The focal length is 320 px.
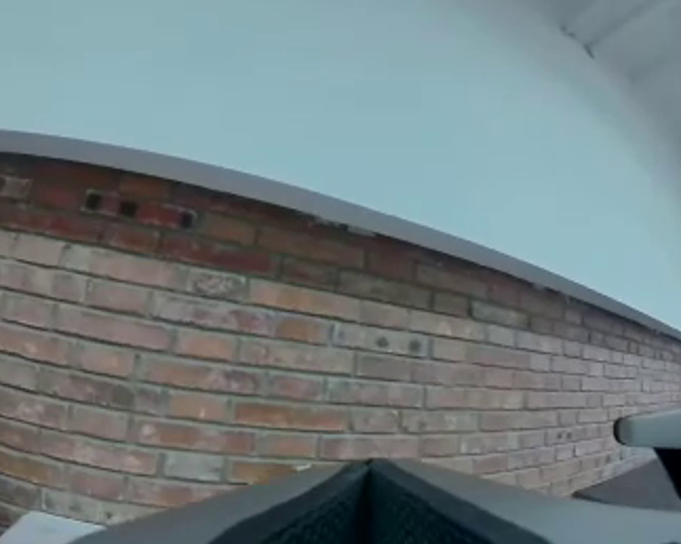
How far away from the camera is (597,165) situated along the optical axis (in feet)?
3.210

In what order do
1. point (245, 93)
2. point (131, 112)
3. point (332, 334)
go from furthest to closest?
point (332, 334) > point (245, 93) > point (131, 112)

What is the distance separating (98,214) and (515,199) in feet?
3.062

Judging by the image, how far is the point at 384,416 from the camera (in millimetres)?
651

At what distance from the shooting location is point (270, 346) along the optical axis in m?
0.608

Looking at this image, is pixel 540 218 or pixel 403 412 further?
pixel 540 218

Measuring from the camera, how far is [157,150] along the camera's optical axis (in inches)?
18.67

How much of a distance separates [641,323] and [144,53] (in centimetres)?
189.9

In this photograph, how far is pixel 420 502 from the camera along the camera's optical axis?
72mm

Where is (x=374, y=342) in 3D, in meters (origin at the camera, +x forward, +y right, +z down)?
(0.681, 0.074, 0.154)

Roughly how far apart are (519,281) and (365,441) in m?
0.649

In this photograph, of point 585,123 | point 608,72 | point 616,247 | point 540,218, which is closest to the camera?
point 540,218

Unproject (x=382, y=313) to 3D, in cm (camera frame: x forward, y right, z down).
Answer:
(70.4, 9.4, 9.2)

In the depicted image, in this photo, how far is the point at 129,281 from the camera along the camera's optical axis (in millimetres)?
546

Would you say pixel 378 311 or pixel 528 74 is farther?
pixel 528 74

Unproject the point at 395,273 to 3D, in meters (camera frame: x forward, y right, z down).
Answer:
(0.735, 0.127, 0.001)

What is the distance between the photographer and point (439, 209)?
63.8 cm

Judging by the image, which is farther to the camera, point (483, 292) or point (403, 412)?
point (483, 292)

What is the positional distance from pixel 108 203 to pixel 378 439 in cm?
74.7

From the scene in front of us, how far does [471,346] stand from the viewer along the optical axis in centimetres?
76.7

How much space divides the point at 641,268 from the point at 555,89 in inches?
30.61

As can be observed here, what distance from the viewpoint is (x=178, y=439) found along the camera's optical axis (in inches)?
20.05

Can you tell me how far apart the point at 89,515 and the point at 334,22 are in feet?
3.794
